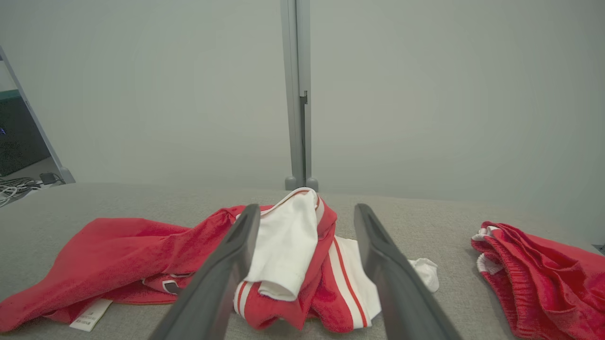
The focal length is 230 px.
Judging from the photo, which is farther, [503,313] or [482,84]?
[482,84]

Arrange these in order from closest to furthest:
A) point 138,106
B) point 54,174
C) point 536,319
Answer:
point 536,319 → point 138,106 → point 54,174

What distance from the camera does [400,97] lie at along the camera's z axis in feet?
1.973

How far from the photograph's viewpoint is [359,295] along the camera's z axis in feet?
0.667

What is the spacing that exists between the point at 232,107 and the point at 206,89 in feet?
0.297

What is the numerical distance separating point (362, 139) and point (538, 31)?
0.447 meters

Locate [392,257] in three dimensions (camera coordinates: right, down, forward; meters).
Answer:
(0.030, 0.023, 0.076)

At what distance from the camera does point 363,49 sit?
0.567 metres

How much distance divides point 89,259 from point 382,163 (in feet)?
2.190

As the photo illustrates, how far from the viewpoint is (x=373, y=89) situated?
60.4 centimetres

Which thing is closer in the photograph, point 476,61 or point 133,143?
point 476,61

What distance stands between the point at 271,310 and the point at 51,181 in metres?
1.639

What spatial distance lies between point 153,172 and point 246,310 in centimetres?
87.8

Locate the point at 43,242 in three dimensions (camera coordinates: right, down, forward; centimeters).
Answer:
(-37.1, 7.9, 32.2)

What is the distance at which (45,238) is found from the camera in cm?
33.0

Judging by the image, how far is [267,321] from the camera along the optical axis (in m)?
0.181

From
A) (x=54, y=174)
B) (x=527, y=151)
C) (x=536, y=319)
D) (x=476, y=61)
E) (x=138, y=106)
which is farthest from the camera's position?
(x=54, y=174)

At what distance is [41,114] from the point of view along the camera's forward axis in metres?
0.837

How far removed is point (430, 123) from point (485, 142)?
15.7 cm

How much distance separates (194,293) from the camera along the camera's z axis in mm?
63

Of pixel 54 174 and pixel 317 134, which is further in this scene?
pixel 54 174

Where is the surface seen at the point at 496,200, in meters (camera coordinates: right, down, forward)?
(0.584, 0.038, 0.674)

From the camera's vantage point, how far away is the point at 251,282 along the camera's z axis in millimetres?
193
